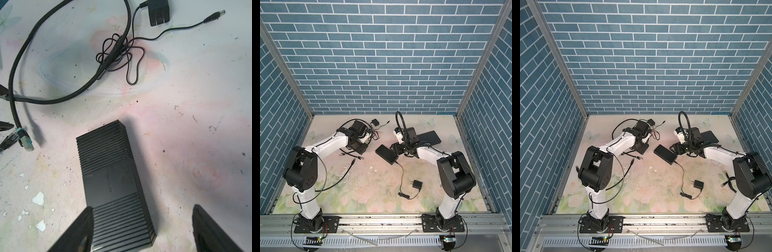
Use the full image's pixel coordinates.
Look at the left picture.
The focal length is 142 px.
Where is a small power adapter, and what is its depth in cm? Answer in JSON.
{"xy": [158, 13], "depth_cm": 24.2}
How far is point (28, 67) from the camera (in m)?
0.311
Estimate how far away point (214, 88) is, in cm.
20.2
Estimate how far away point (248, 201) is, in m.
0.157
